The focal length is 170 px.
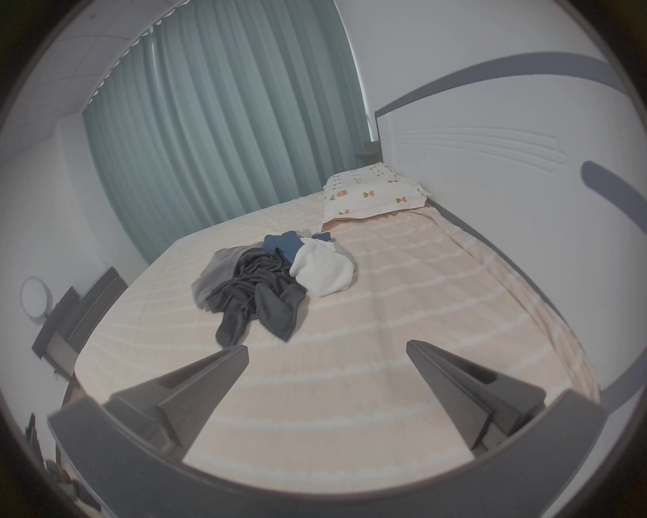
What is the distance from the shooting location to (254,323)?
387 millimetres

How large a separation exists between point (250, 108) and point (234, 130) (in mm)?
228

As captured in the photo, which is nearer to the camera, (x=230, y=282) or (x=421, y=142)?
(x=230, y=282)

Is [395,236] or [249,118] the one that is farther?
[249,118]

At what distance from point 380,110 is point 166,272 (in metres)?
1.582

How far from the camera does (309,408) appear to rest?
0.218 m

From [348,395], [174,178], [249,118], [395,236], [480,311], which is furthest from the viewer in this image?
[174,178]

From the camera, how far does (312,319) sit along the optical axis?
0.360 m

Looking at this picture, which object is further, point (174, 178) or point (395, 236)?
point (174, 178)

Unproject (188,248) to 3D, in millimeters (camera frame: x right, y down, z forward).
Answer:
(-958, -79, 1048)

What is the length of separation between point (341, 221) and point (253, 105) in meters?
1.303

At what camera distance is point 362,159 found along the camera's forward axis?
4.436 ft

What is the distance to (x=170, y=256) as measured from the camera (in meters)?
1.045

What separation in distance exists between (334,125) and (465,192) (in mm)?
1276

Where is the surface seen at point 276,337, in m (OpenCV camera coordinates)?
(-0.097, 0.165, 0.342)

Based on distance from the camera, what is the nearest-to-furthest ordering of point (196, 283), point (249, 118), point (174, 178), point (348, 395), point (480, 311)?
point (348, 395) → point (480, 311) → point (196, 283) → point (249, 118) → point (174, 178)

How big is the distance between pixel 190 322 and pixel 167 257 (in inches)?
39.74

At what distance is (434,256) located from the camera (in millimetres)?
406

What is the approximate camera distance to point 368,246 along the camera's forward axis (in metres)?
0.519

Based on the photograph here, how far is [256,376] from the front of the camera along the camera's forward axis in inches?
10.91

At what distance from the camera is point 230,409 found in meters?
0.228

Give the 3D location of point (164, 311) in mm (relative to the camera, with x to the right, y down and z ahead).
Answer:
(-607, 201, 509)

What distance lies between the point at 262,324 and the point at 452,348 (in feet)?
1.269
